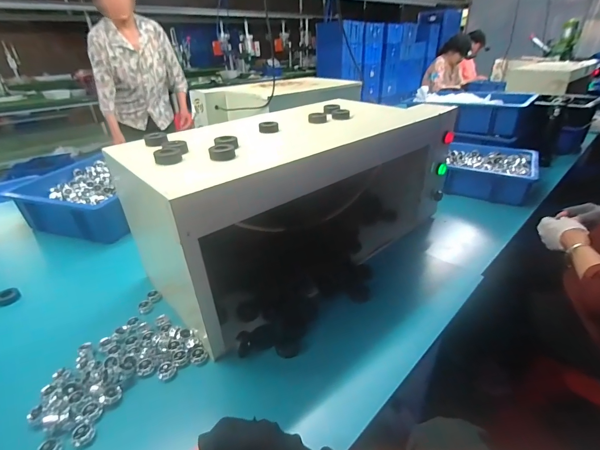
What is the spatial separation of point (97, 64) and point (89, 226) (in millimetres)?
1747

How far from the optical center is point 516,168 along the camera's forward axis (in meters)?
1.02

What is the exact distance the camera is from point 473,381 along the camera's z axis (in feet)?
3.40

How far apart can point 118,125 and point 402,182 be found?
1946 millimetres

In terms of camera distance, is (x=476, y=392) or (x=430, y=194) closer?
(x=430, y=194)

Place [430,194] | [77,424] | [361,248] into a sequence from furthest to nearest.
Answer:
[430,194], [361,248], [77,424]

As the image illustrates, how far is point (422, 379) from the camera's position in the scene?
898mm

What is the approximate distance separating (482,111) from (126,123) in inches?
81.55

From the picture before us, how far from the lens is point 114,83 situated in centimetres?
208.5

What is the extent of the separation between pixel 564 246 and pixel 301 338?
2.501ft

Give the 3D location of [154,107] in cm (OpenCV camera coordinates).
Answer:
(-101.6, -81.7, 224.1)

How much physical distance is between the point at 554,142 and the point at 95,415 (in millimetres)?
1827

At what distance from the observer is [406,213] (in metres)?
0.83

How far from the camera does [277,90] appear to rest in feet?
4.47

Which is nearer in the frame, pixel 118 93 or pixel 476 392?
pixel 476 392

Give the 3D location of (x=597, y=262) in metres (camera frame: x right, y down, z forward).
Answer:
(0.664, 0.083, 0.717)

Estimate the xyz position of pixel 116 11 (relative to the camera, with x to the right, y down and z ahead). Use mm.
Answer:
(-1139, -1324, 1992)

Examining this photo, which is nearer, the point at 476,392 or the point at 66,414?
the point at 66,414

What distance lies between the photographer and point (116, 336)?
53.9 cm

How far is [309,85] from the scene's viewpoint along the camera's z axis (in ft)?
4.66

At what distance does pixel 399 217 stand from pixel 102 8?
2290mm

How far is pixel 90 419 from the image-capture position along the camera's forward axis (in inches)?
16.56

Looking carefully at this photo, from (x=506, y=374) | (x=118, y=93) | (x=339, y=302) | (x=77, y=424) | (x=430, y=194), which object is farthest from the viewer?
(x=118, y=93)
